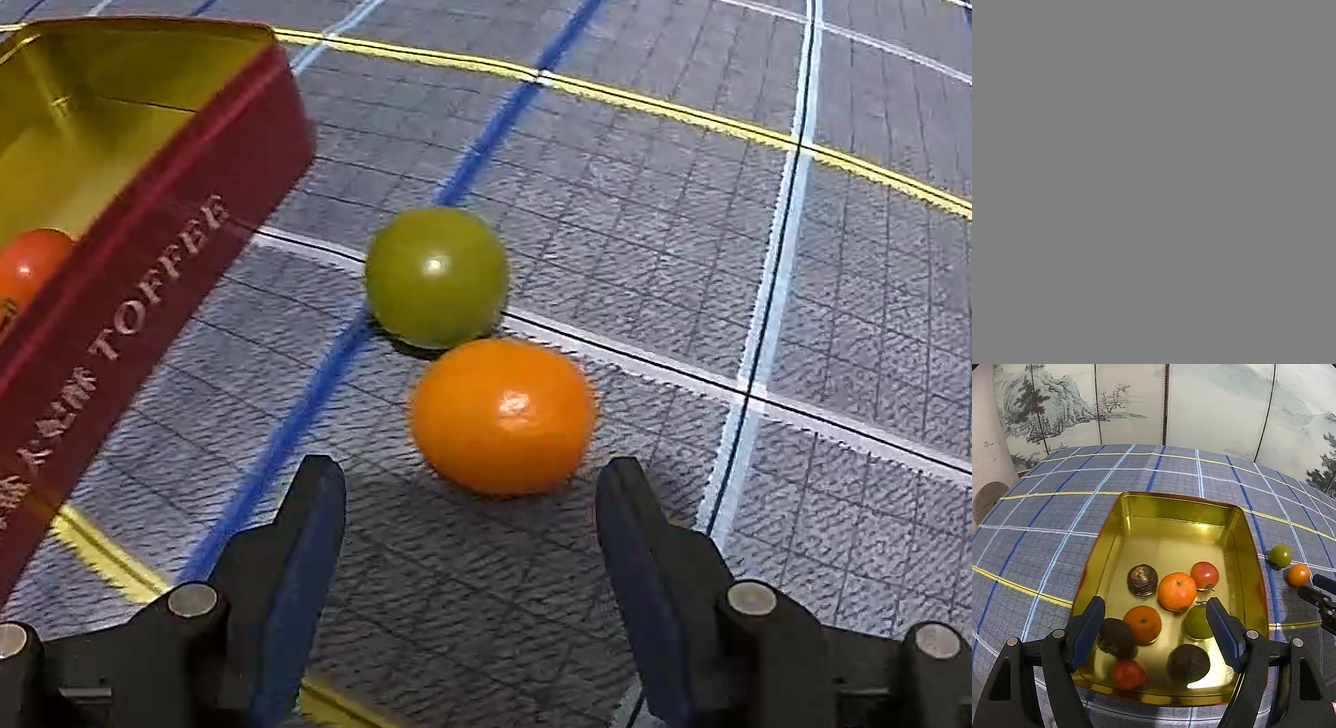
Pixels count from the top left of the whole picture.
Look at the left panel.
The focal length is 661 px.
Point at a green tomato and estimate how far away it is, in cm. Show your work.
Position in the image: (434, 275)
Opposite edges: (364, 274), (510, 283)
Apparent span = √((510 − 364)² + (283 − 274)²) = 146 px
True span ≈ 3.5 cm
Depth = focal length × true span ÷ apparent span = 661 × 3.5 ÷ 146 = 15.8 cm
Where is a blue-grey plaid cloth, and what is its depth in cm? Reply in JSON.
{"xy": [902, 327], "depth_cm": 16.4}
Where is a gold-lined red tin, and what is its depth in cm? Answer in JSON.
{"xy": [130, 316], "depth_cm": 16.4}
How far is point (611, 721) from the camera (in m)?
0.115
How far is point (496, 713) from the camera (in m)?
0.118
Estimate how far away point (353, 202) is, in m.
0.212
